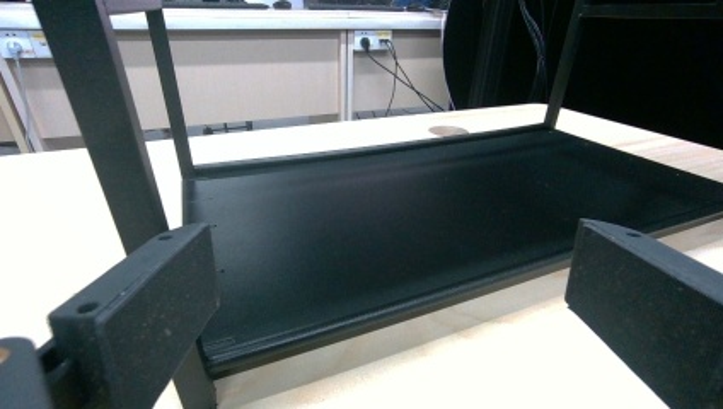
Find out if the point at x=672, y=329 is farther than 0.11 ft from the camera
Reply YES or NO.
YES
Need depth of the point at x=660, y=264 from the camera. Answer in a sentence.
Seen from the camera, the point at x=660, y=264 lies at a depth of 0.2 ft.
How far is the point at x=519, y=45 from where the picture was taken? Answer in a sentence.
The distance between the lens and the point at x=519, y=45 is 4.1 ft.
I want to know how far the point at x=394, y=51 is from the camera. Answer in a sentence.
The picture puts the point at x=394, y=51 at a depth of 4.7 ft.
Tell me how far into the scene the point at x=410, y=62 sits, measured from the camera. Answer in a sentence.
The camera sees the point at x=410, y=62 at a depth of 4.9 ft.
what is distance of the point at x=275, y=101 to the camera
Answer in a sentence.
As far as I can tell, the point at x=275, y=101 is 4.4 ft from the camera.
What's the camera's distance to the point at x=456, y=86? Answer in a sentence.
As far as I can tell, the point at x=456, y=86 is 4.6 ft from the camera.
